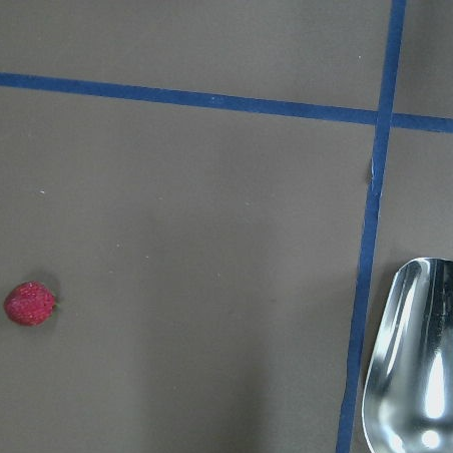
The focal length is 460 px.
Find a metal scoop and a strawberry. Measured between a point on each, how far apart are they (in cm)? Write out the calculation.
Metal scoop: at (441, 371), depth ~ 31.1 cm
Strawberry: at (29, 302), depth ~ 31.8 cm
Difference in the image plane ~ 28.4 cm
Depth difference = 31.8 - 31.1 = 0.7 cm
Straight-line distance = sqrt(difference in the image plane**2 + depth difference**2) = sqrt(28.4**2 + 0.7**2) = 28.4 cm
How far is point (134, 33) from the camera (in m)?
0.334
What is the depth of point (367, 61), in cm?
32.6
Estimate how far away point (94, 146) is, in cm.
33.7
